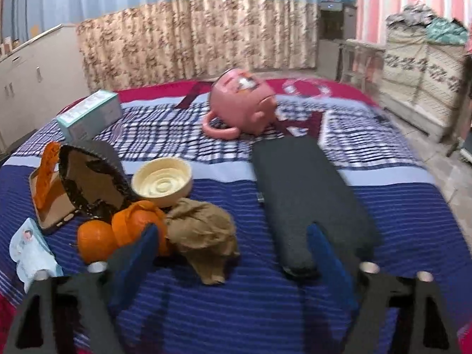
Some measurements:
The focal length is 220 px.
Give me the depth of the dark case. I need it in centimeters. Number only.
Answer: 17.8
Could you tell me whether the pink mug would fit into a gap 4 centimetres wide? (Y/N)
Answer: N
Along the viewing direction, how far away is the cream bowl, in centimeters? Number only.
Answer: 20.7
